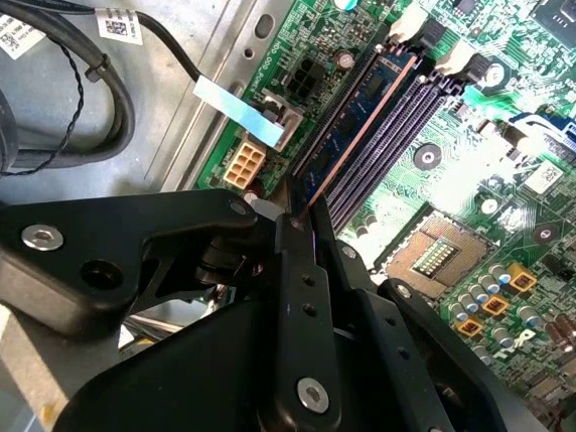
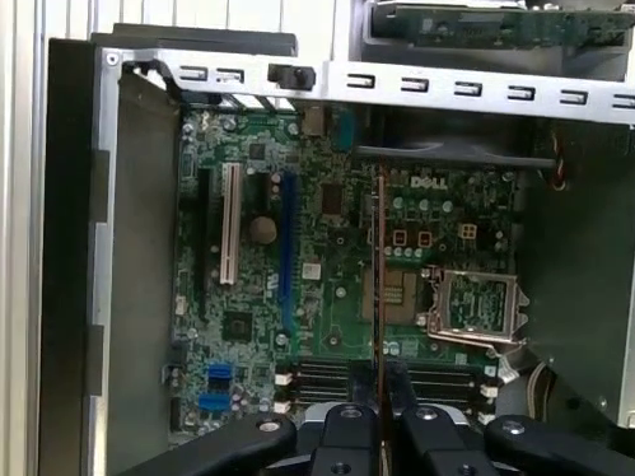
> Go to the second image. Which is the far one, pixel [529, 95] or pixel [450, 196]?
Pixel [450, 196]
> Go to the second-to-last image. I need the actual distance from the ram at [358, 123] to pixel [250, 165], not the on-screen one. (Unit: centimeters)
Around 4.6 cm
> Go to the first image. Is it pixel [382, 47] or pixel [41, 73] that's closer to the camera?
Pixel [382, 47]
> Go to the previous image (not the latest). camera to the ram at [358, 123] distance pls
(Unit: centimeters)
Around 14.5 cm
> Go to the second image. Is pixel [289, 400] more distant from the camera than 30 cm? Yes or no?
Yes
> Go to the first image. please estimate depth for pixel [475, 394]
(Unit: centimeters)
Around 8.8 cm
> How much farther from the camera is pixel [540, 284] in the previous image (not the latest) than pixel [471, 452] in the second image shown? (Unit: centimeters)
11.2 cm
